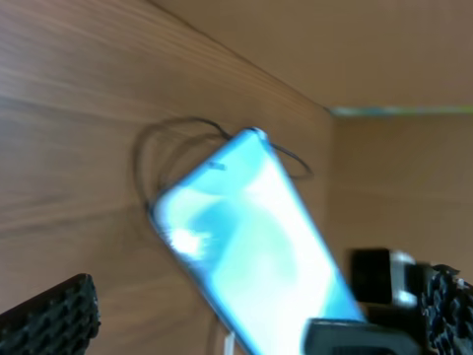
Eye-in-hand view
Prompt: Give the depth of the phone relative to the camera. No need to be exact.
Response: Around 14 cm.

